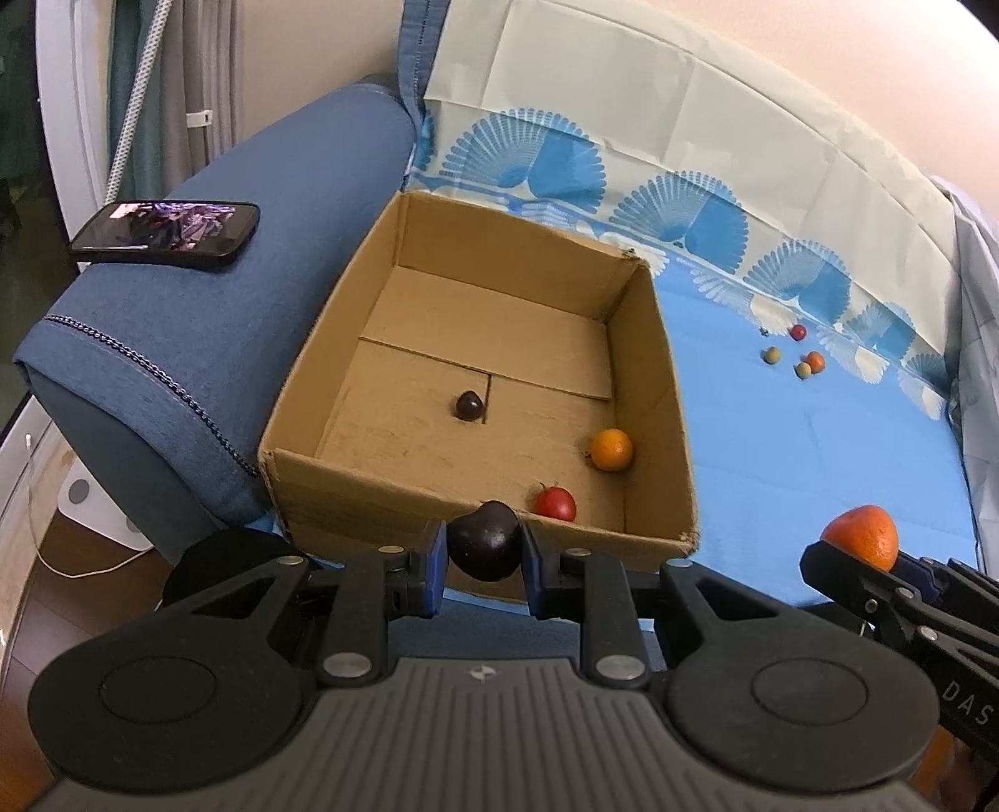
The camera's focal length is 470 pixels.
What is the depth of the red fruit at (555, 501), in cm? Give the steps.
Actual size ≈ 3.4 cm
Opposite edges: (535, 497), (576, 507)
Apparent size = sqrt((576 - 535)^2 + (507 - 497)^2) = 42 px
Distance = focal length * actual size / apparent size = 470 * 3.4 / 42 = 38.0 cm
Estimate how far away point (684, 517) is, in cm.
29.4
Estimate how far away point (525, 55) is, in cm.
55.8
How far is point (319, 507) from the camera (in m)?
0.276
